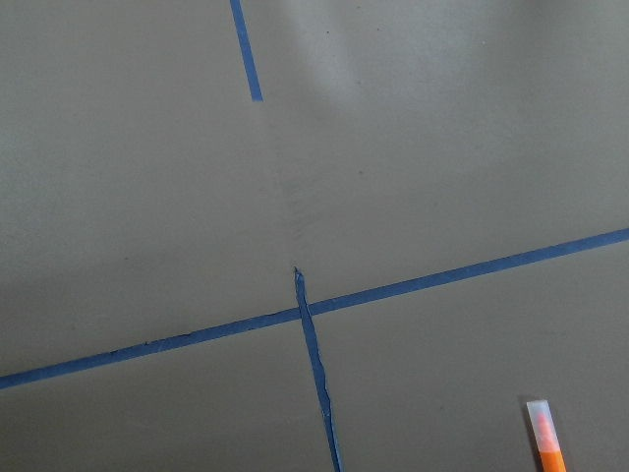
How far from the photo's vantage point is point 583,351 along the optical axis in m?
0.37

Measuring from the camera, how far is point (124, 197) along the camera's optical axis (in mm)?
423

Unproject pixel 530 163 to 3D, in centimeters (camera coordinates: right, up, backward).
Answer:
(19.6, 6.8, -41.5)

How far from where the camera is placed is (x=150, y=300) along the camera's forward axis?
39.7 centimetres

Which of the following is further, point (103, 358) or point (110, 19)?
point (110, 19)

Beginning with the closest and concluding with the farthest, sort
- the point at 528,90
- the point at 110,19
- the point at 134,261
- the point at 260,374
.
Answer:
the point at 260,374, the point at 134,261, the point at 528,90, the point at 110,19

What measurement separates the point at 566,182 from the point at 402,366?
0.725ft

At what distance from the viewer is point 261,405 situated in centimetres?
37.1

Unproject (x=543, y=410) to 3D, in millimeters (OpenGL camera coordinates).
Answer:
(180, -136, -361)

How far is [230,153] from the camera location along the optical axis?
43.0cm

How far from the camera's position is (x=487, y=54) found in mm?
446

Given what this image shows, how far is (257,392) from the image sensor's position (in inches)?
14.73

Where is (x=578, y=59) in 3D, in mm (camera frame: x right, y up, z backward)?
(255, 174, -441)

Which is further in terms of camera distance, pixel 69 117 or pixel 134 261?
pixel 69 117

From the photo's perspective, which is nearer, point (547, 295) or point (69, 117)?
point (547, 295)

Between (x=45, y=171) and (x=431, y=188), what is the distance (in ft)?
1.19

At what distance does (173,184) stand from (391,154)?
20.4 centimetres

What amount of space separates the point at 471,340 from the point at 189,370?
0.23m

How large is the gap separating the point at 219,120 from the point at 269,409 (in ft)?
0.88

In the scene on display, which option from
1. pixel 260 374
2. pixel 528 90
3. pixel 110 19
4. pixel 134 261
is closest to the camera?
pixel 260 374

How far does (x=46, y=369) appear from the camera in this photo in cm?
38.6

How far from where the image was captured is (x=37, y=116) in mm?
449

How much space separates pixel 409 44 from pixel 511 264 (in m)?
0.23
